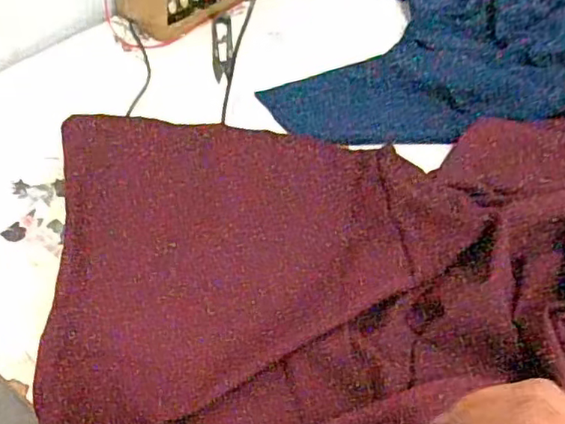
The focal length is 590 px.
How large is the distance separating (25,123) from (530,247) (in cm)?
46.8

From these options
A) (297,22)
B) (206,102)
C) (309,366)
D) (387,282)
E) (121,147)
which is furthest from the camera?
(297,22)

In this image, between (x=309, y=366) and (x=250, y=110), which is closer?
(x=309, y=366)

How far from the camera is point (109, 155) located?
1.783ft

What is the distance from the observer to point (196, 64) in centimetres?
67.9

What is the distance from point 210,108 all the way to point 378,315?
28.6 centimetres

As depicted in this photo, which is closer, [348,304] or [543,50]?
[348,304]

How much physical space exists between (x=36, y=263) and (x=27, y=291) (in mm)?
28

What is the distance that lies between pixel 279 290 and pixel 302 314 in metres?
0.029

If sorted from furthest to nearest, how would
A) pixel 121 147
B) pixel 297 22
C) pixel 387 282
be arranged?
pixel 297 22 → pixel 121 147 → pixel 387 282

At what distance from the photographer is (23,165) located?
0.540 m

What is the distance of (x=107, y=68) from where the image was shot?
0.647 metres

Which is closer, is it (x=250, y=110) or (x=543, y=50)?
(x=250, y=110)

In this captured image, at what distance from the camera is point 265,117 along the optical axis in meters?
0.640

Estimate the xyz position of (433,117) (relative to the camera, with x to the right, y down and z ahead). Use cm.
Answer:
(15.3, -9.2, 67.0)

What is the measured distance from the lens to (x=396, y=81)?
710 mm

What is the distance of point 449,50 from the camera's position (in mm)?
765

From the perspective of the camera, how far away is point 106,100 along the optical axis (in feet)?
1.997

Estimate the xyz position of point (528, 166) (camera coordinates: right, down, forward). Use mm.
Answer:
(225, -36, 597)

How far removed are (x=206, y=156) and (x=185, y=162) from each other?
0.076ft

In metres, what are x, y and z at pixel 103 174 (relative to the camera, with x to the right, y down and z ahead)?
(-0.158, -0.031, 0.521)

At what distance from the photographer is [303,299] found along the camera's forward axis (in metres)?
0.482

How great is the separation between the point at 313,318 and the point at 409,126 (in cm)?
27.6
